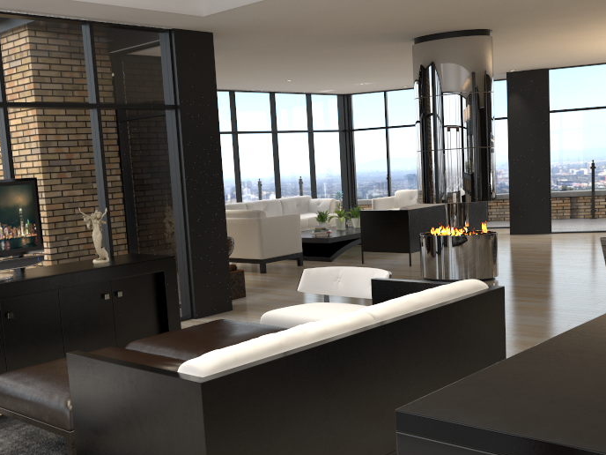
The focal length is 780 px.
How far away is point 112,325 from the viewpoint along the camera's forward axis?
6.06m

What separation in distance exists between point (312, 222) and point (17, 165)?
25.1 feet

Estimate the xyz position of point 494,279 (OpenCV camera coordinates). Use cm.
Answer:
(217, 59, 885)

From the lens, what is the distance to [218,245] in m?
7.69

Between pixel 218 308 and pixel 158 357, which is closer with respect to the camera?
pixel 158 357

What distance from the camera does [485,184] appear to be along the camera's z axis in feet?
28.4

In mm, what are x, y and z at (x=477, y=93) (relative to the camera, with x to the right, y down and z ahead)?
(1888, -1446, 8567)

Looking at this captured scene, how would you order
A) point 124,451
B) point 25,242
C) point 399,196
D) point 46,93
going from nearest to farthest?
1. point 124,451
2. point 25,242
3. point 46,93
4. point 399,196

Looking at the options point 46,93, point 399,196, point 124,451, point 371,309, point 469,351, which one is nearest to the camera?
point 124,451

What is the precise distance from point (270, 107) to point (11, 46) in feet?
26.6

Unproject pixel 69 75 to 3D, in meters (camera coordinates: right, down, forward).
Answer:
(-1.97, -1.27, 6.56)

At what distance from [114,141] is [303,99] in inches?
321

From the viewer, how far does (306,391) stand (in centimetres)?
284

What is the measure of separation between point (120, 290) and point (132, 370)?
350cm

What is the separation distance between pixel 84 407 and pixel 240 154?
10.7m

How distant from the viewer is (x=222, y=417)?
2.53 m

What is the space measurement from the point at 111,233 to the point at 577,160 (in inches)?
352

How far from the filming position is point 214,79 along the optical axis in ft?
25.1

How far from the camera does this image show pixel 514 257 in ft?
34.9

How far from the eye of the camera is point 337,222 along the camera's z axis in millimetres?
12355

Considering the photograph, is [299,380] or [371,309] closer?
[299,380]

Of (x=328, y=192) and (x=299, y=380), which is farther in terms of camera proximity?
(x=328, y=192)

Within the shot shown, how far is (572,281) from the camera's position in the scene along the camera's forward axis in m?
8.40
